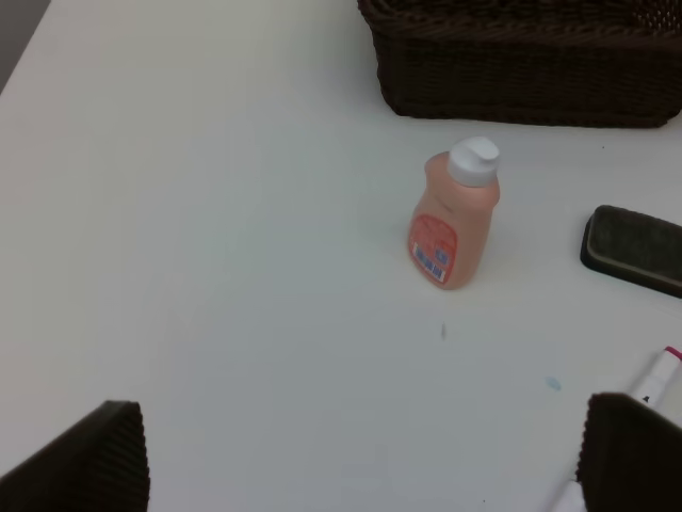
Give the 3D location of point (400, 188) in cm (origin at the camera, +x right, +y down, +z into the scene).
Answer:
(3.9, -5.3, 47.5)

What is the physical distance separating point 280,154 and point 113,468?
1.295 ft

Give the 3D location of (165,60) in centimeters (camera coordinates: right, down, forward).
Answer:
(-14.9, -16.4, 53.5)

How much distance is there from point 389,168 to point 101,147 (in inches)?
8.33

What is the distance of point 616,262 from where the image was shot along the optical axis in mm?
431

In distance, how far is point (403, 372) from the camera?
38.9 centimetres

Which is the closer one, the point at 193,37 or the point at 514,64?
the point at 514,64

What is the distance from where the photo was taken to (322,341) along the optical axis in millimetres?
397

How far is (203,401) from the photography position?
1.212 ft

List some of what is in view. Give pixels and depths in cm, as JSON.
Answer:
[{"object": "pink bottle", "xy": [453, 219], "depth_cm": 36.6}]

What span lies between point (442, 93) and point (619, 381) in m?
0.236

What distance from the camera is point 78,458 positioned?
0.097 metres

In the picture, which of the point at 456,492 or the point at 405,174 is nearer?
the point at 456,492

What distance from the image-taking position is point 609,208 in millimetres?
454

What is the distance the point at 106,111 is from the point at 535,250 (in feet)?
1.100

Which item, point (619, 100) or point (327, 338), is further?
point (619, 100)

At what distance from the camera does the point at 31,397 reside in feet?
1.192

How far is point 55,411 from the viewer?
0.359 meters
